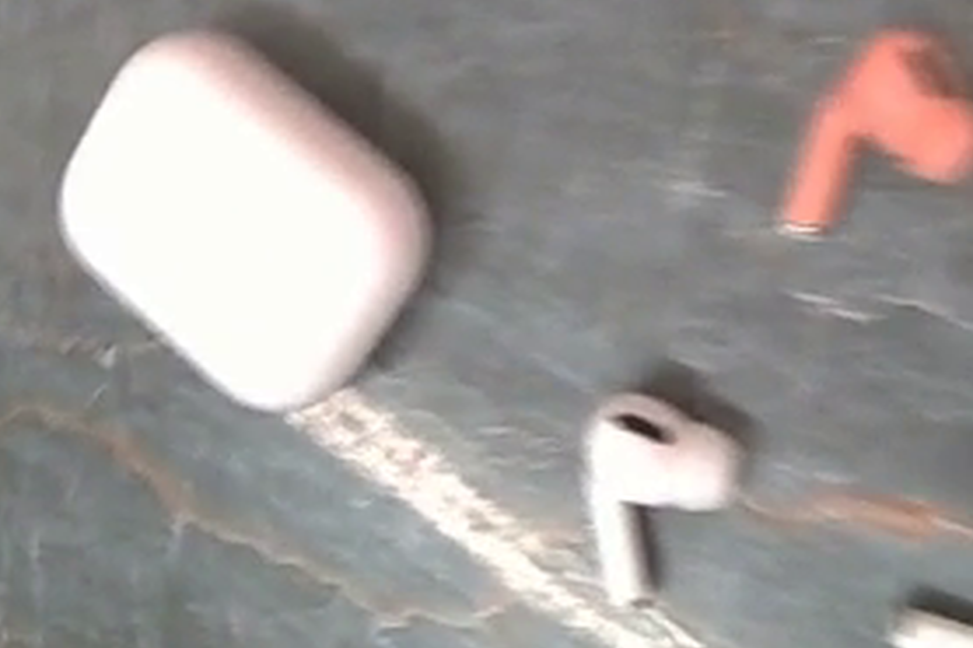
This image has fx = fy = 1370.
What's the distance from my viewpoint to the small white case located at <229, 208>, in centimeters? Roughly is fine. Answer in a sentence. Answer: In camera coordinates, the small white case located at <229, 208> has a depth of 21 cm.
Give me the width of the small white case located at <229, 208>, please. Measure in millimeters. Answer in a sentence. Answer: The width of the small white case located at <229, 208> is 58 mm.
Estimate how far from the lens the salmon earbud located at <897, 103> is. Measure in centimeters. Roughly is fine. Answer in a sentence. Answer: The salmon earbud located at <897, 103> appears at a camera distance of 19 cm.
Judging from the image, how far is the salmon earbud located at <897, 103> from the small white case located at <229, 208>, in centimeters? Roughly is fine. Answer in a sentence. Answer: The distance separating the salmon earbud located at <897, 103> and the small white case located at <229, 208> is roughly 10 cm.
